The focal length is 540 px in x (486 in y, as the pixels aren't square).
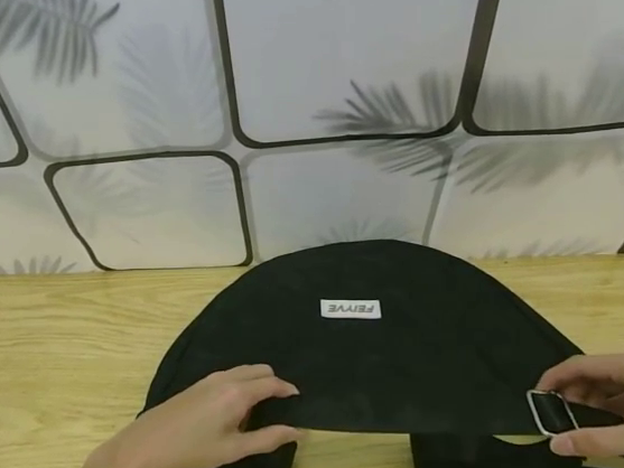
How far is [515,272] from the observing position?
618 mm

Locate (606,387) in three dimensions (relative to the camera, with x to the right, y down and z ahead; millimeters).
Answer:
(201, 119, 410)

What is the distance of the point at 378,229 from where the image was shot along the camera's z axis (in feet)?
1.978

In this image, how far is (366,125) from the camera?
491 millimetres

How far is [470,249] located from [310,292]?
18.9 cm

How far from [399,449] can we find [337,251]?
0.851 ft

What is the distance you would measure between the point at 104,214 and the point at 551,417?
0.439 metres

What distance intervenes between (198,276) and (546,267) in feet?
1.249

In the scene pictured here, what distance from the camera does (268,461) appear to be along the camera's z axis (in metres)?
0.415

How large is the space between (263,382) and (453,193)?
295 millimetres

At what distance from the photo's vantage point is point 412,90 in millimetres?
468

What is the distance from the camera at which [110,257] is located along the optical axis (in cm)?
60.3

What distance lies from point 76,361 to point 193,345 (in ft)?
0.424

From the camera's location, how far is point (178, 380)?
1.562ft

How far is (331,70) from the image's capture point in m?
0.450

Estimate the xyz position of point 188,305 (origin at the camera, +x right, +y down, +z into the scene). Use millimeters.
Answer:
(-136, 87, 578)

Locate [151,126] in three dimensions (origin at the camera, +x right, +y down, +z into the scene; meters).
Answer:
(-0.144, -0.108, 0.470)

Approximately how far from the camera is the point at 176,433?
0.336m
